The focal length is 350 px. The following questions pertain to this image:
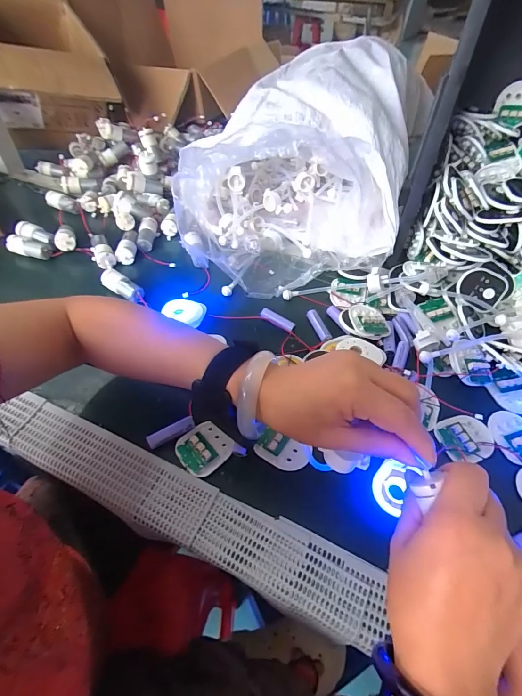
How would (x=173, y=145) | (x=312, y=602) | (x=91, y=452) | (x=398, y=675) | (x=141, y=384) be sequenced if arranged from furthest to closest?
(x=173, y=145), (x=141, y=384), (x=91, y=452), (x=312, y=602), (x=398, y=675)

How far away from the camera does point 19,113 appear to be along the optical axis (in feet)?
2.28

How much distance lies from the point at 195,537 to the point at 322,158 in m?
0.51

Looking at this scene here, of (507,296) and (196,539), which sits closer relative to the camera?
(196,539)

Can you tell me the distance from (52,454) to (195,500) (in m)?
0.15

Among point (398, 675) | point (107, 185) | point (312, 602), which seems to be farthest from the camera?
point (107, 185)

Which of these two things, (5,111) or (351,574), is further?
(5,111)

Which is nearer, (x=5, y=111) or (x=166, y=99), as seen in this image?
(x=5, y=111)

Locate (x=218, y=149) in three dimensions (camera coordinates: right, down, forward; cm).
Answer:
(-5.1, -23.7, 41.4)

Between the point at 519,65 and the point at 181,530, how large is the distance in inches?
27.54

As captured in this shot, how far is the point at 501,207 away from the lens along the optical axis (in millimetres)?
448

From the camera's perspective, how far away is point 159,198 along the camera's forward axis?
61.6 centimetres

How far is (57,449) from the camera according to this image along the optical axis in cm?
35.6

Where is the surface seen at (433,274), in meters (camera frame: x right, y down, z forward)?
(0.225, -0.096, 0.454)

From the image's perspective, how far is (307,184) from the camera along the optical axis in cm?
57.4

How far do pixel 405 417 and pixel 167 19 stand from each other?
1365 millimetres

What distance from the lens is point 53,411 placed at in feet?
1.25

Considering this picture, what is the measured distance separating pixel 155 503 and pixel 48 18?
1088 millimetres

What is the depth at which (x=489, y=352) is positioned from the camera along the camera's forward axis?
0.41 metres

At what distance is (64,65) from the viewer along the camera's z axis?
2.059ft

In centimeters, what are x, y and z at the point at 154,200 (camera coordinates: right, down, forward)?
(-18.9, -26.1, 61.8)

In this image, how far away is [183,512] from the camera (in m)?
0.32

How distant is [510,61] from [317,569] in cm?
65.6
